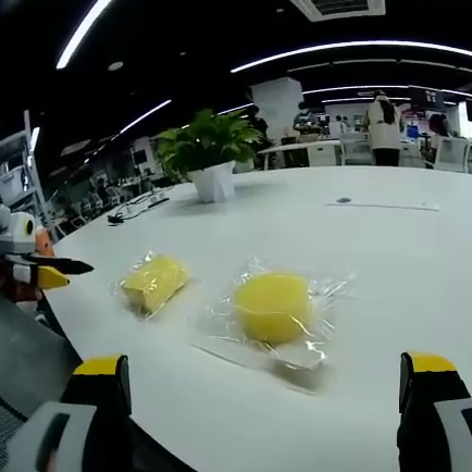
To grasp the round yellow block at <271, 303>, what opening width is needed?
(A) 7.6 centimeters (B) 3.5 centimeters
-> A
Of the round yellow block at <271, 303> and the potted plant at <201, 151>, which one is farther from the camera?
(A) the round yellow block (B) the potted plant
-> B
Determine the distance from the potted plant at <201, 151> to the round yellow block at <271, 303>.
(A) 217.5 centimeters (B) 117.5 centimeters (C) 34.3 centimeters (D) 63.5 centimeters
-> D
